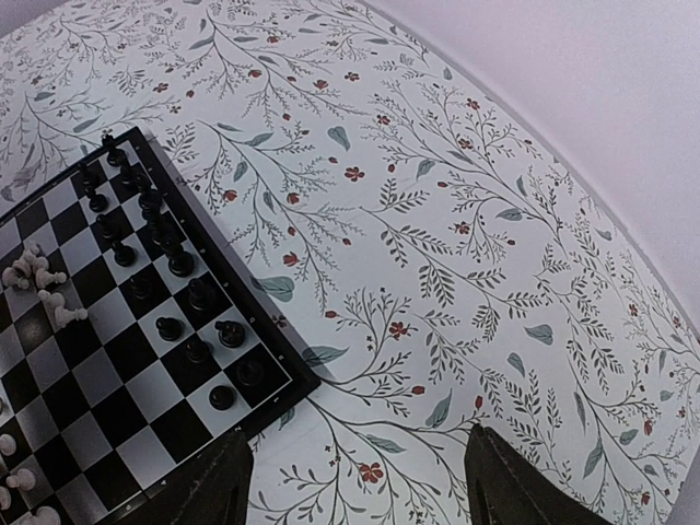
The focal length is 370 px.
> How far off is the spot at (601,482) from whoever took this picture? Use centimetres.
23.8
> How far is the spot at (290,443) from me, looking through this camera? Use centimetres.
22.5
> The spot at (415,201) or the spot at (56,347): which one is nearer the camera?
spot at (56,347)
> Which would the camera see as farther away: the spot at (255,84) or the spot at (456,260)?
spot at (255,84)
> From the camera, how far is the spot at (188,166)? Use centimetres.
30.0
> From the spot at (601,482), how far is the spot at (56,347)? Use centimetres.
45.3
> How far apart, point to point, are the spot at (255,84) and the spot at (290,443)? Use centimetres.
33.8
